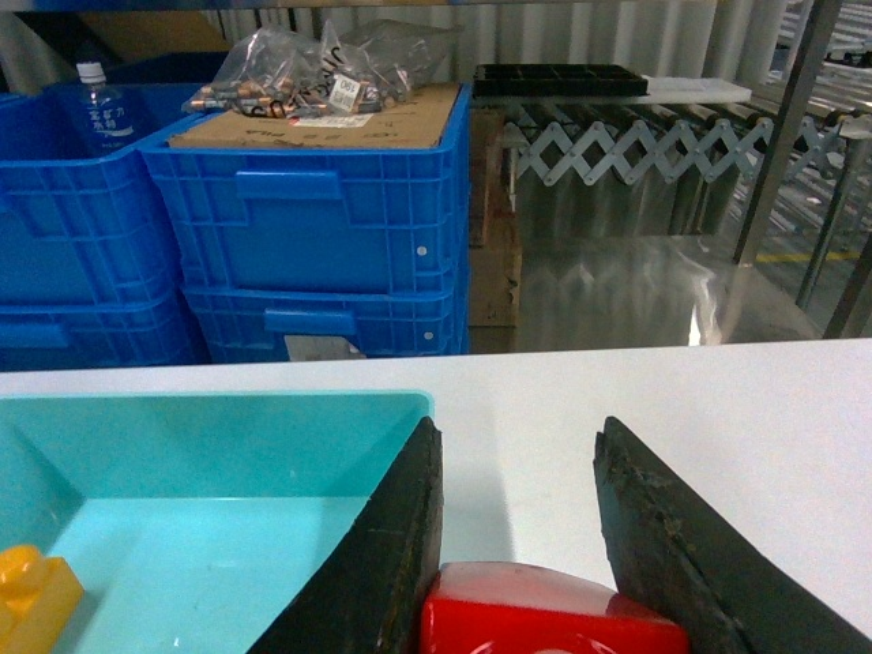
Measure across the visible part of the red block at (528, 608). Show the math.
Real span ≈ 3.0 cm
Endpoints: (424, 608), (645, 608)
Apparent span = 645 − 424 = 221 px
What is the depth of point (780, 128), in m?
1.172
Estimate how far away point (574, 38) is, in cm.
183.7
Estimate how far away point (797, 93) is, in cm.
113.1
